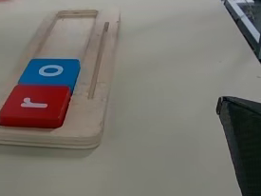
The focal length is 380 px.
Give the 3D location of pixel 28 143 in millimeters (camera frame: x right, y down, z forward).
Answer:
(-51, 23, 183)

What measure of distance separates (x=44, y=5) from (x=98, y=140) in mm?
222

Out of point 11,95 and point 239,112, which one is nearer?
point 239,112

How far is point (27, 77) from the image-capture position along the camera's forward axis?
226 mm

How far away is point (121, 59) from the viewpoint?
0.262 m

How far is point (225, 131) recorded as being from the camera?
0.353ft

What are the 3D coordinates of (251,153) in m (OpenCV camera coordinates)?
(0.028, 0.013, 0.093)

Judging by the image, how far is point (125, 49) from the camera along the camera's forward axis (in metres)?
0.276

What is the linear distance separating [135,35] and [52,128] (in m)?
0.134

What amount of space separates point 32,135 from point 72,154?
25 millimetres

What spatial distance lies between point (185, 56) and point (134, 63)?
3.7 centimetres

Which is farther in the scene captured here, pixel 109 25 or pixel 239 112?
pixel 109 25

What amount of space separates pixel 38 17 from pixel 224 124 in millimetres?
264

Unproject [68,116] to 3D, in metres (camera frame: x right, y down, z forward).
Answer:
(-0.034, 0.010, 0.200)

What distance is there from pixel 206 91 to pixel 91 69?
72 mm

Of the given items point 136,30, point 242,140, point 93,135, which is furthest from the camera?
point 136,30

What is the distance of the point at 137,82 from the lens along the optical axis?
0.237m

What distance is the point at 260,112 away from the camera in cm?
9.0

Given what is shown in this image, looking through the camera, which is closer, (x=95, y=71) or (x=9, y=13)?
(x=95, y=71)

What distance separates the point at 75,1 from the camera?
1.225ft

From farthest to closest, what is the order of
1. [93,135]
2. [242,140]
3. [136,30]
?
[136,30]
[93,135]
[242,140]

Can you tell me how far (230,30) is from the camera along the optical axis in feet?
1.022

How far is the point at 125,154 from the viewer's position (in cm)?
18.0
